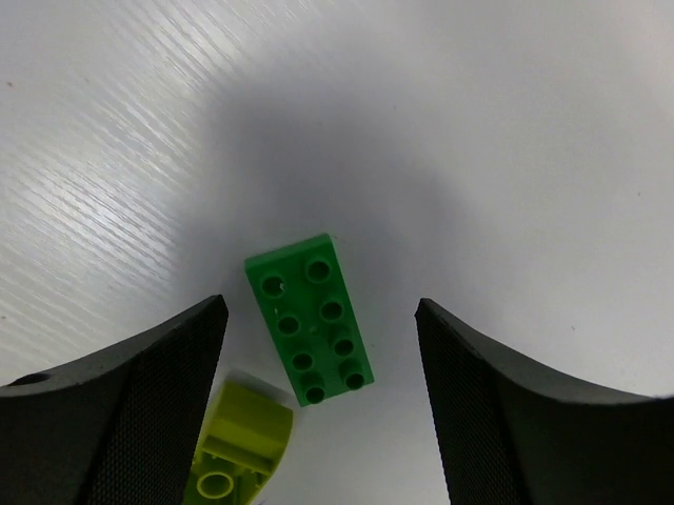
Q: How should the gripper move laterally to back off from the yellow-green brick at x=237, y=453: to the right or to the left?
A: right
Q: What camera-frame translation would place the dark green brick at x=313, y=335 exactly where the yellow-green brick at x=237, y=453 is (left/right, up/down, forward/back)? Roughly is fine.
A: 0.03 meters left / 0.04 meters down / 0.00 meters back
